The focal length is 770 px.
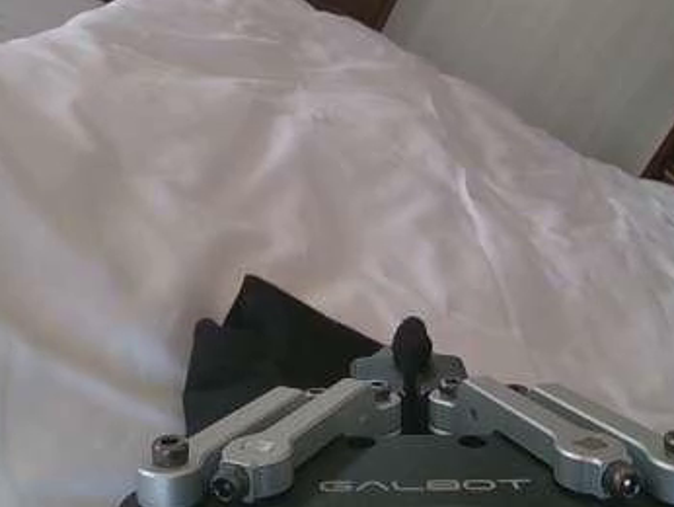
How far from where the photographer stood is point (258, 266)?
0.48 metres

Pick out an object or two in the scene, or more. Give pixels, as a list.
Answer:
- black cloth [244,336]

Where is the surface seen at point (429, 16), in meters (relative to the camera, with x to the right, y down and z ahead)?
(0.431, -1.103, 3.494)

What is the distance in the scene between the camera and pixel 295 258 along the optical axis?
516 mm

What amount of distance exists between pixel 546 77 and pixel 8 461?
11.954 feet

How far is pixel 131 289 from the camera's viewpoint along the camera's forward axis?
1.256 ft

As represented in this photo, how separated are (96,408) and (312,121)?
0.53 metres

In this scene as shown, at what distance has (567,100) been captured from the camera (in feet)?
12.00

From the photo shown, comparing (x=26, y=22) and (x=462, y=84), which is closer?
(x=26, y=22)

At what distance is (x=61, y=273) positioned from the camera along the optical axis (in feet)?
1.17

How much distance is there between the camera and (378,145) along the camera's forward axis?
830 mm

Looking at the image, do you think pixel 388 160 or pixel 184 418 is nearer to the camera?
pixel 184 418

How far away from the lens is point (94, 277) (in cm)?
37.1

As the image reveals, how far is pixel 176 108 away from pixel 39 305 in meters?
0.31

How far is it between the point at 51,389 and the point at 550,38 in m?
3.58

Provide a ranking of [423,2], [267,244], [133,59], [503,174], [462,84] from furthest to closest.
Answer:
[423,2] > [462,84] > [503,174] > [133,59] > [267,244]

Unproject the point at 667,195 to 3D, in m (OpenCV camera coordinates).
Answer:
(0.714, -0.125, 1.633)

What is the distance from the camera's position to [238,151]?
614 mm
